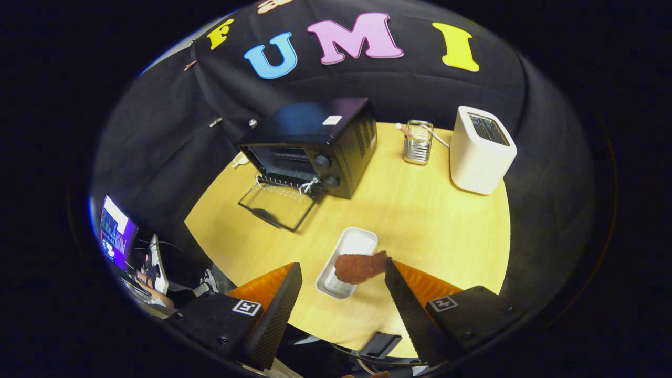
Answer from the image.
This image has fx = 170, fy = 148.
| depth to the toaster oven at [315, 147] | 30.6 centimetres |
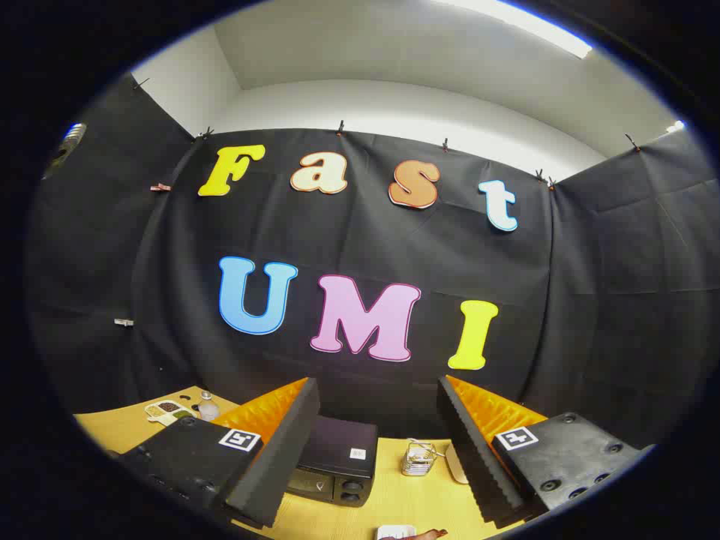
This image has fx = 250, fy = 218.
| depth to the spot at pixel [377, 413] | 72.4 centimetres |
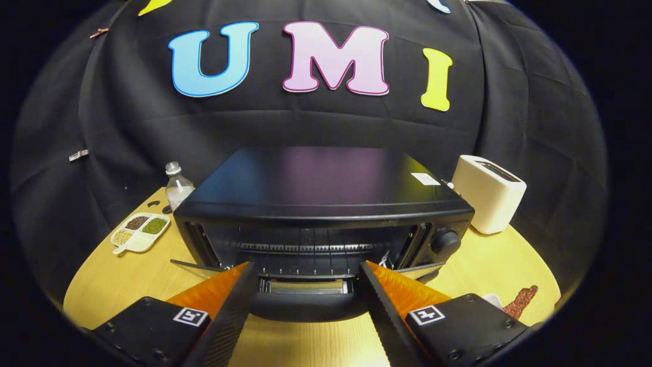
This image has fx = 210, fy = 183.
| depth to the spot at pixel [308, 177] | 24.8 centimetres |
